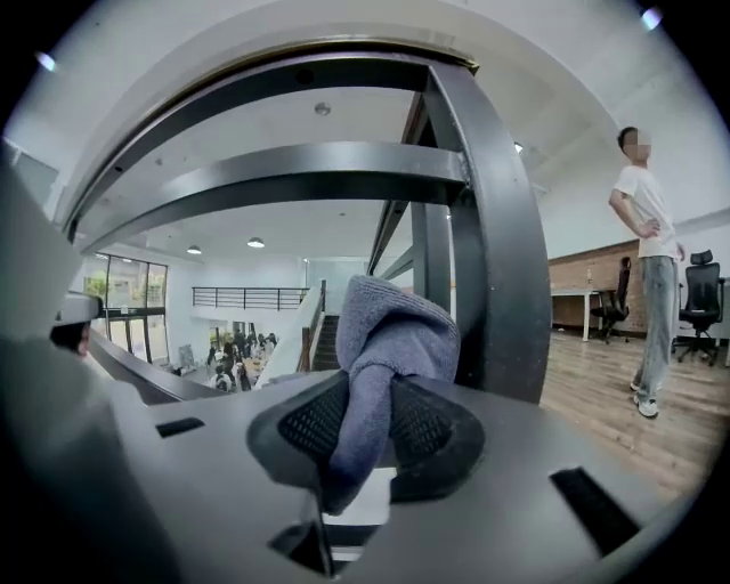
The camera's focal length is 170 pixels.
i need the depth for the surface at x=333, y=345
5.03 meters

Which lies at a shorter distance from the camera: the surface at x=356, y=135 or the surface at x=365, y=203?
The surface at x=356, y=135

Can you tell how far the surface at x=277, y=302 is from the camera?
6.31 meters

Tell me how far into the scene the surface at x=218, y=260 sits, measured from the camera.
6.33 meters

